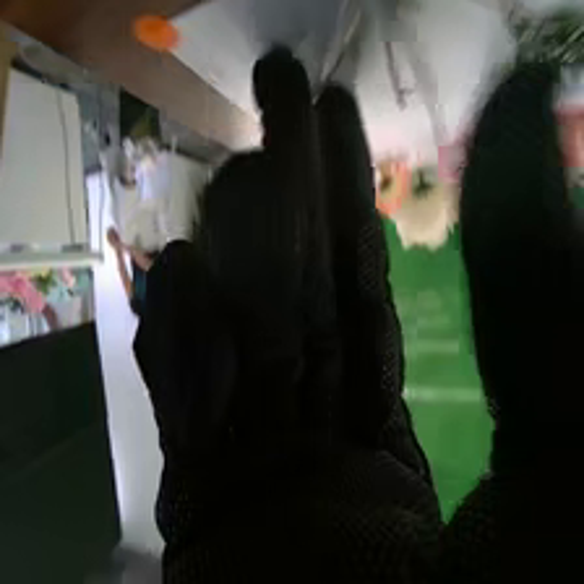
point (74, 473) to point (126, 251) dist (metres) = 1.90
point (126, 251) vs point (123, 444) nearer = point (126, 251)
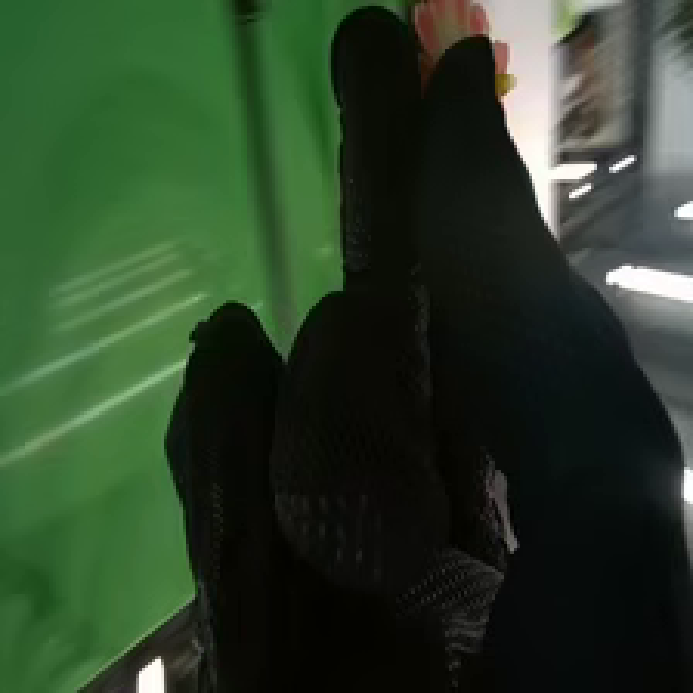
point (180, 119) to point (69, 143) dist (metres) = 0.28
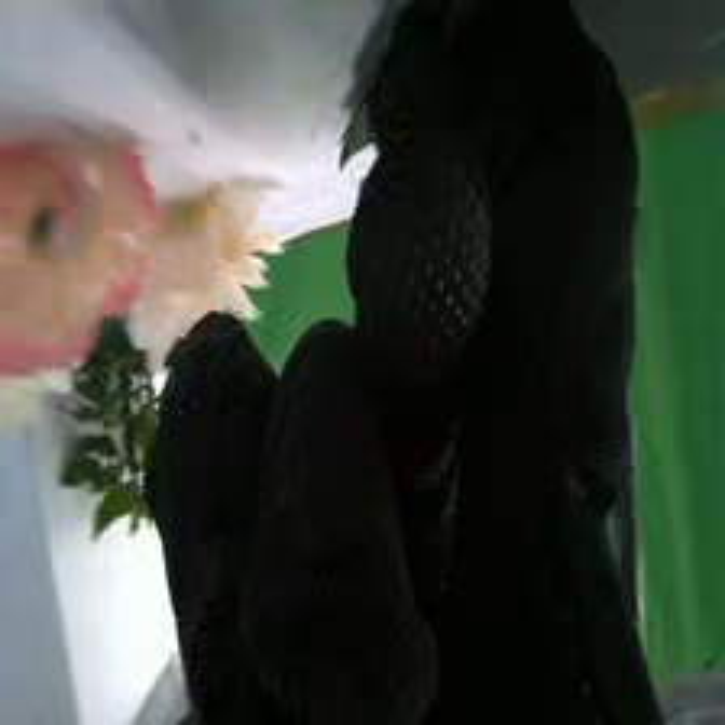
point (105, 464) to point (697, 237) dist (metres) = 3.32
